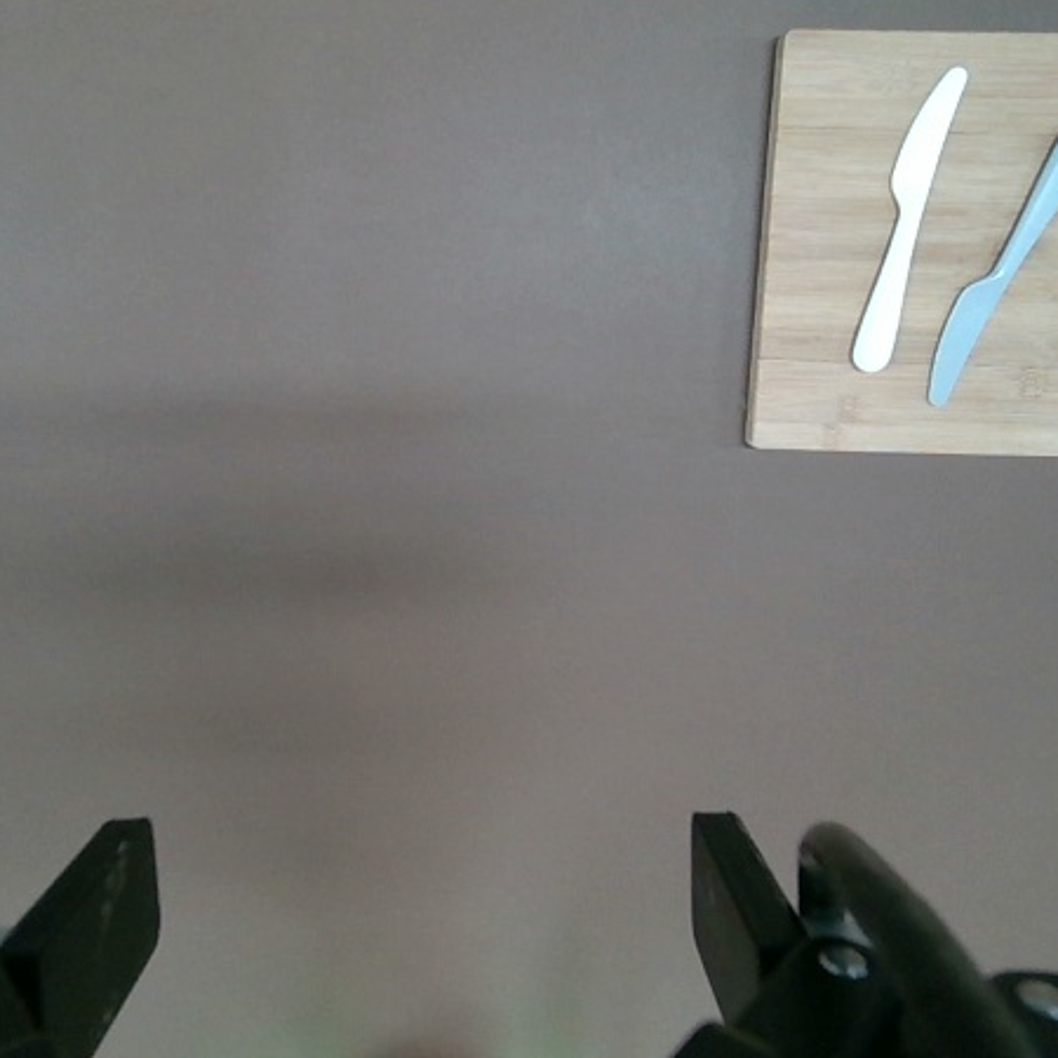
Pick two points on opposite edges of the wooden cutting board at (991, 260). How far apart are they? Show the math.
True size ≈ 24.1 cm
Edge pixels: (988, 451), (995, 33)
Apparent size = √((995 - 988)² + (451 - 33)²) = 418 px
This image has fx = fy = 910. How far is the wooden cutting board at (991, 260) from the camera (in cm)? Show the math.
Depth = focal length × true size / apparent size = 910 × 24.1 / 418 = 52.5 cm
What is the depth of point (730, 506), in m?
0.58
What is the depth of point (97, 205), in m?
0.54
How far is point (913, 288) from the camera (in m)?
0.54
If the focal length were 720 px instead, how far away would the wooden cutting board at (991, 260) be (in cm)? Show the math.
Depth = focal length × true size / apparent size = 720 × 24.1 / 418 = 41.5 cm
